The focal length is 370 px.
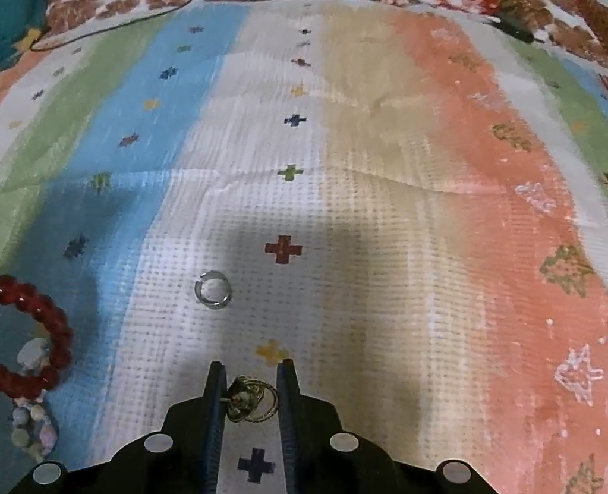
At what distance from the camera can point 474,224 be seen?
0.219 metres

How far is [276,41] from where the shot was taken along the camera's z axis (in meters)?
0.377

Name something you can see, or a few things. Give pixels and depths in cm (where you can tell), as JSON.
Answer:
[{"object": "silver open ring", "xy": [213, 290]}, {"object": "red beaded bracelet", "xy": [19, 336]}, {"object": "striped cloth", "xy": [465, 195], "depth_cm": 23.3}]

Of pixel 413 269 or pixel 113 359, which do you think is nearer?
pixel 113 359

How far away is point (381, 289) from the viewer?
192 millimetres

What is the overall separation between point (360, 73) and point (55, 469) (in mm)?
369

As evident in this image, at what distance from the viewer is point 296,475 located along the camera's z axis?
0.223 feet

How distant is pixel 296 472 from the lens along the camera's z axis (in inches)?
2.72

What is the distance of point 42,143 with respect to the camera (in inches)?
11.27

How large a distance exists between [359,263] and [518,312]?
0.101 m

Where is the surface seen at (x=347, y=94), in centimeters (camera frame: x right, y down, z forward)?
(4.1, -13.5, 30.4)

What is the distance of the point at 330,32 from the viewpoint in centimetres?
39.7

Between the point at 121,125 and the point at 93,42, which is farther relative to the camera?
the point at 93,42

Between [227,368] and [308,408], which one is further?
[227,368]

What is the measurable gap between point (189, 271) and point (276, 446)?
0.349ft

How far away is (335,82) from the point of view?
0.317m

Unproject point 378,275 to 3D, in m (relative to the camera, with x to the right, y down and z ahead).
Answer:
(0.041, 0.015, 0.197)

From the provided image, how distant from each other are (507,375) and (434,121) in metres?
0.207
